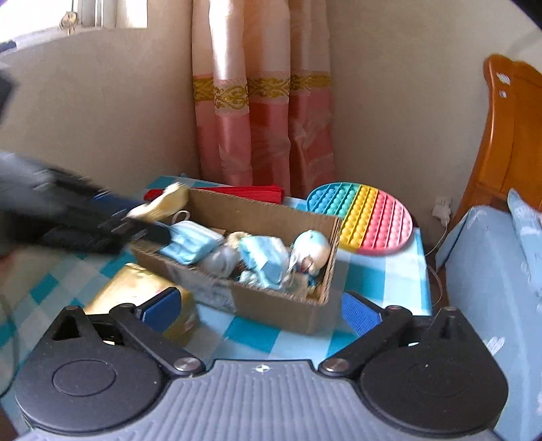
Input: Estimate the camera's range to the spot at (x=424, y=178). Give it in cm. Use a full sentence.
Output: The range from the camera to the spot at (x=424, y=178) is 90.7 cm.
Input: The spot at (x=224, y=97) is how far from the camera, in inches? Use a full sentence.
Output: The distance between the lens and the spot at (x=224, y=97) is 17.2 in.
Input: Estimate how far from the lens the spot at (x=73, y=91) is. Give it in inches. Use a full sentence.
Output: The spot at (x=73, y=91) is at a depth of 10.5 in.
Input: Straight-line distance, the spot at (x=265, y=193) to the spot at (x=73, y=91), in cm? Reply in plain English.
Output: Straight-line distance, the spot at (x=265, y=193) to the spot at (x=73, y=91): 37.8 cm.
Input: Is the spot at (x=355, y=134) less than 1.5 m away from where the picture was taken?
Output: Yes.
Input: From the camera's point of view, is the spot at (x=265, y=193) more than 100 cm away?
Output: No.
